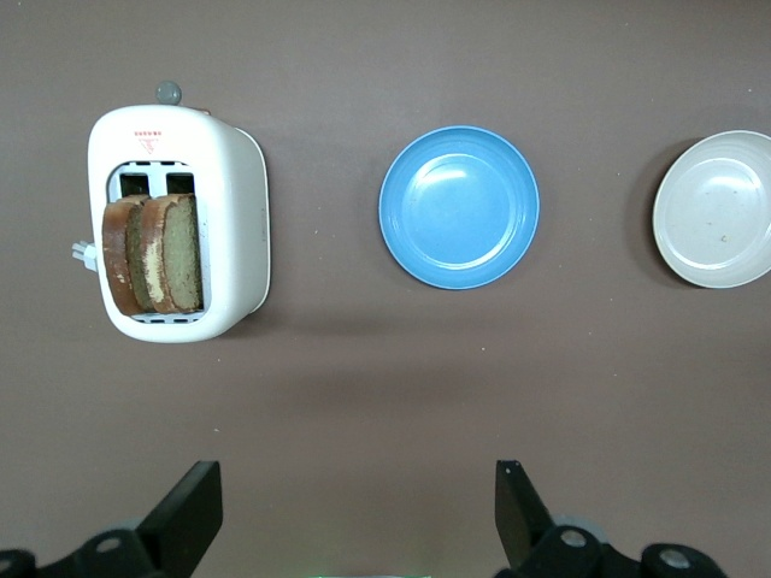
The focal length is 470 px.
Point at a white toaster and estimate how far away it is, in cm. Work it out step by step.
Position in the image: (153, 149)
Opposite edges: (171, 106), (171, 342)
Apparent size = 342 − 106 = 236 px
Real size ≈ 21.8 cm
Depth = focal length × real size / apparent size = 470 × 21.8 / 236 = 43.4 cm
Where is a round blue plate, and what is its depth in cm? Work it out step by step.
Position in the image: (459, 193)
Opposite edges: (459, 127), (459, 288)
Apparent size = 288 − 127 = 161 px
Real size ≈ 19.7 cm
Depth = focal length × real size / apparent size = 470 × 19.7 / 161 = 57.5 cm
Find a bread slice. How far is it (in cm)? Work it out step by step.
Position in the image: (170, 219)
Opposite edges: (166, 195), (174, 312)
Apparent size = √((174 − 166)² + (312 − 195)²) = 117 px
Real size ≈ 10.0 cm
Depth = focal length × real size / apparent size = 470 × 10.0 / 117 = 40.2 cm
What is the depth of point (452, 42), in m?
0.561
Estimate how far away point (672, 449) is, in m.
0.674
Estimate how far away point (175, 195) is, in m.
0.409
